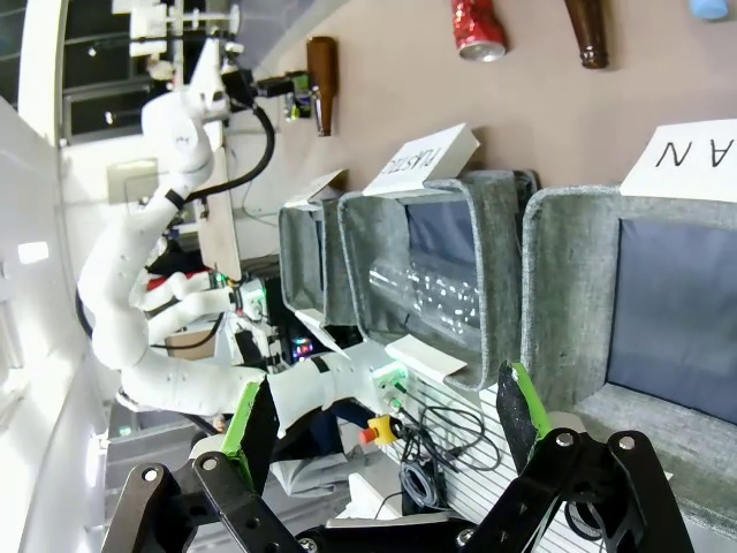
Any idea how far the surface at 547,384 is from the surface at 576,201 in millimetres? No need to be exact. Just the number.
150

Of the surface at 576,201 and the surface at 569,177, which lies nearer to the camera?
surface at 576,201

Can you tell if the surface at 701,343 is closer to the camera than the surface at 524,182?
Yes

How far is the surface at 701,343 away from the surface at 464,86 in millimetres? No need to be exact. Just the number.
383

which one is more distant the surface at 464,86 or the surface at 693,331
surface at 464,86

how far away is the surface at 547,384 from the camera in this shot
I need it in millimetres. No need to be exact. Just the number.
318

